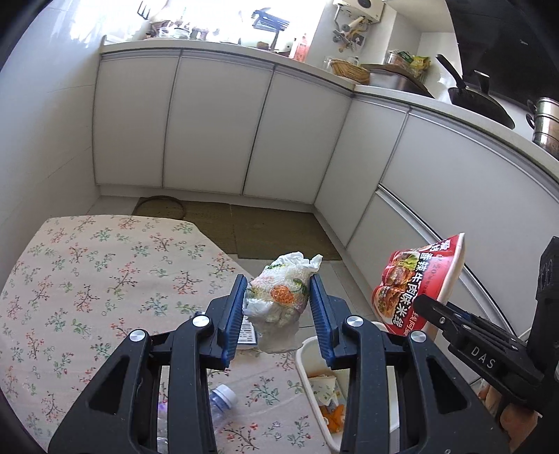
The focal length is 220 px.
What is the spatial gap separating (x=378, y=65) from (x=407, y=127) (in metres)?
0.300

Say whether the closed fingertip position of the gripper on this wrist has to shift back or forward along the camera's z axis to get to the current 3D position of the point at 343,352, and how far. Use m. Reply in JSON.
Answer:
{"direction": "back", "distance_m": 0.068}

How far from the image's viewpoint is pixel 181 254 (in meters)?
0.399

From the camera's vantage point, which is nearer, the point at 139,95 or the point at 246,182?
the point at 139,95

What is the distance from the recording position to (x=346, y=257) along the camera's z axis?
94.2 cm

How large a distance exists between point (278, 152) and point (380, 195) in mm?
502

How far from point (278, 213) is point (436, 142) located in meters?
0.844

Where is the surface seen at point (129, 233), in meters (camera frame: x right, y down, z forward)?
(-0.322, 0.011, 0.383)

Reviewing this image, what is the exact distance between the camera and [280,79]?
748 mm

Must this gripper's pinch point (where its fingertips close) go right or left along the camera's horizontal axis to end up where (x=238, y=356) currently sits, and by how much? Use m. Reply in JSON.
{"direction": "left", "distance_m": 0.059}

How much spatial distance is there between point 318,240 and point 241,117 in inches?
26.60

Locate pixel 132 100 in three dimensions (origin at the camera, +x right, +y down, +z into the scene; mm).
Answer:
(-611, -534, 621)

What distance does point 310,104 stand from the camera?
845 mm

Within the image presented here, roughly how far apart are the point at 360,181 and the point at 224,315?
2.798 ft

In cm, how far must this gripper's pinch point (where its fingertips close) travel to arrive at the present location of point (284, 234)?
88.8

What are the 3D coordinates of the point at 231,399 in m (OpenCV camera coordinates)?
(-0.055, 0.198, 0.188)

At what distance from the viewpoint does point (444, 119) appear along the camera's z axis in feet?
1.431

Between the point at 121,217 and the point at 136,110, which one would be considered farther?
the point at 136,110

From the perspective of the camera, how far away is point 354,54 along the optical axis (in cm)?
111.0

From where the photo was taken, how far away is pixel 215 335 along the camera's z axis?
71 mm

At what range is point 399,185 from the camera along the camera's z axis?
62.9 cm

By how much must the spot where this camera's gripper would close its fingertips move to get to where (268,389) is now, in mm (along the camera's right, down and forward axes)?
(-14, 188, 106)

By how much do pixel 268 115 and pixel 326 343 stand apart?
3.066 ft

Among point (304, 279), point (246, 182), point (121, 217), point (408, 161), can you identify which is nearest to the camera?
point (304, 279)

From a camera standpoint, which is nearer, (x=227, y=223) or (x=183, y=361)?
(x=183, y=361)

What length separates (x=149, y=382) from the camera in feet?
0.158

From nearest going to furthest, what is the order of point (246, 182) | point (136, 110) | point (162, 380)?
1. point (162, 380)
2. point (136, 110)
3. point (246, 182)
